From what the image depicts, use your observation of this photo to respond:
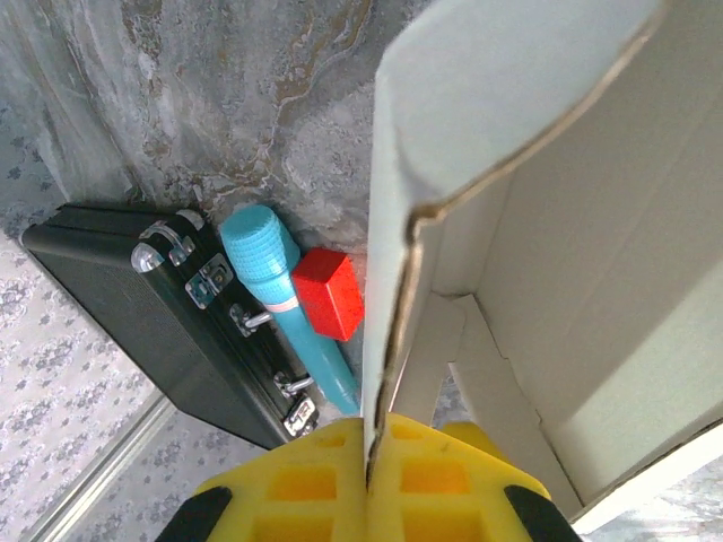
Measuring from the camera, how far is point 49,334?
54.5 cm

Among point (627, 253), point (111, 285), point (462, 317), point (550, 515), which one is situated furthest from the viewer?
point (111, 285)

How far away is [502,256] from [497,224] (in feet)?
0.06

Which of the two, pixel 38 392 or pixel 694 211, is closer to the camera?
pixel 694 211

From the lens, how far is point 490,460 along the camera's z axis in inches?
2.79

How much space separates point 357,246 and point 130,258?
0.537 ft

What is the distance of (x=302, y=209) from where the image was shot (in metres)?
0.29

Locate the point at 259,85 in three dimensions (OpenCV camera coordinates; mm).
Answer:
(-55, -100, 234)

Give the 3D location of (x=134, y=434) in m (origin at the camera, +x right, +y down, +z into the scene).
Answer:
(-0.392, 0.280, 0.753)

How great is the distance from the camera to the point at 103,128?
0.33 meters

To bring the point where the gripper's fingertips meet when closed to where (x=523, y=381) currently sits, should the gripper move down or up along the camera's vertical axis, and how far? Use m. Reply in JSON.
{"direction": "down", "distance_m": 0.019}

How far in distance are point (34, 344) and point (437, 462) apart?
622 millimetres

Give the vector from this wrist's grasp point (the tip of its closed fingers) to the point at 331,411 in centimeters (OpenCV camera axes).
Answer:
(-3.7, 12.6, 41.4)

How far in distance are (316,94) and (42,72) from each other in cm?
24.3

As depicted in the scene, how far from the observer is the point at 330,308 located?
0.30 metres

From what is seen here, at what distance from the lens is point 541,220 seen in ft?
0.62

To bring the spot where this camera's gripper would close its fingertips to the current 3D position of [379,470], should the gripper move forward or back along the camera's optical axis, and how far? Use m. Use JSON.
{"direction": "back", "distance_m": 0.025}

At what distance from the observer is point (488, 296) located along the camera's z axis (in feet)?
0.81

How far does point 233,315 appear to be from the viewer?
373mm

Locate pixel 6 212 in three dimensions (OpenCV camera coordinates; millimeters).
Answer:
(-364, -60, 445)

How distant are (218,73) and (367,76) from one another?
94mm

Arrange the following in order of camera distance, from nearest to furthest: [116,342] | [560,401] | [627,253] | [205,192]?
1. [627,253]
2. [560,401]
3. [205,192]
4. [116,342]

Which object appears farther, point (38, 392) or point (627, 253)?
point (38, 392)

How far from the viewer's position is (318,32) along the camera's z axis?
19.8cm

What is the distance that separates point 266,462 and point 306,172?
21.2 cm

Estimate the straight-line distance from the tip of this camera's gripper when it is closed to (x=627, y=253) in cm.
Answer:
11.0

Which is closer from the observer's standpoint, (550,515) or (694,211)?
(550,515)
